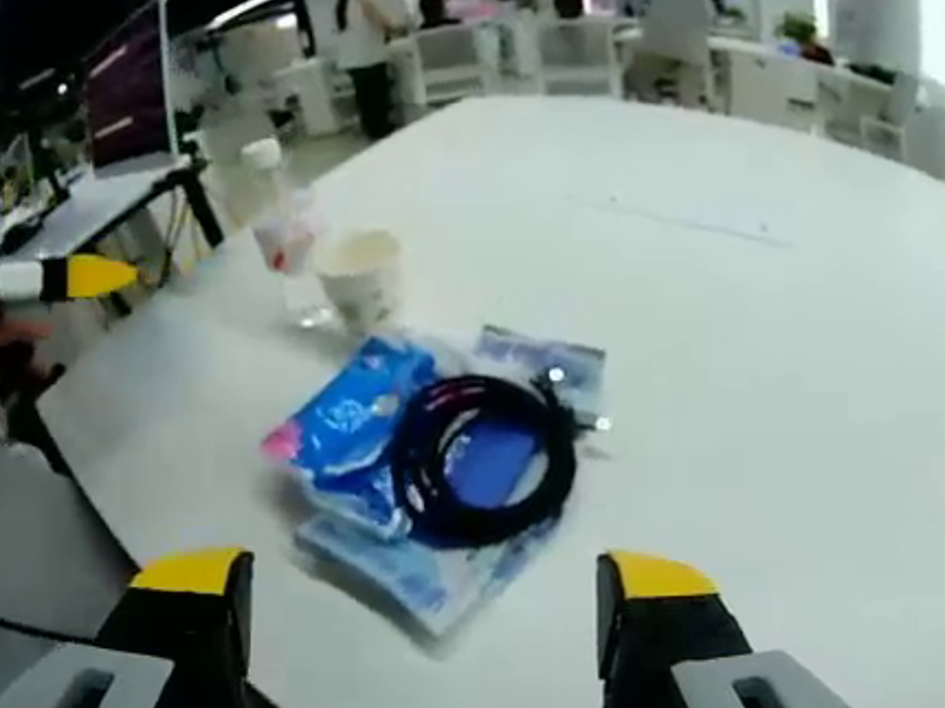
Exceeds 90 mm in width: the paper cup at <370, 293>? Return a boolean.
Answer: false
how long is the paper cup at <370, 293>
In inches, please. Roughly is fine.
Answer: 3 in
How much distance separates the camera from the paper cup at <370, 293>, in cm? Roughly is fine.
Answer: 36 cm
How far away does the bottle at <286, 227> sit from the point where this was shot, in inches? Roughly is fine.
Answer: 15 in
